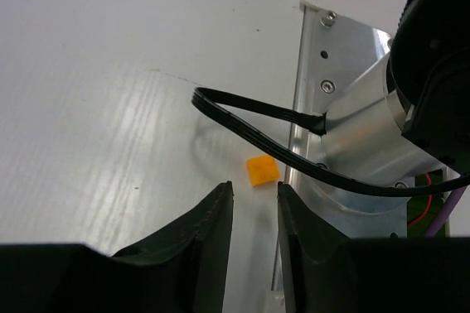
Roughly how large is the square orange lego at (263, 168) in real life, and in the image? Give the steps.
Physical span ≈ 1.9 cm
Edge pixels: (248, 173), (277, 165)
Apparent span = √((277 − 248)² + (173 − 165)²) = 30 px
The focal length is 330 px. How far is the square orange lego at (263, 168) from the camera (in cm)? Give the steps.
Distance from the camera = focal length × physical span ÷ apparent span = 330 × 1.9 ÷ 30 = 20.9 cm
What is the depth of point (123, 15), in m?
0.205
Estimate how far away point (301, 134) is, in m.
0.217
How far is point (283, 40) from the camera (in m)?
0.239
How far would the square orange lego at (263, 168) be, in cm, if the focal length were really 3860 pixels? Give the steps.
Distance from the camera = focal length × physical span ÷ apparent span = 3860 × 1.9 ÷ 30 = 244.5 cm
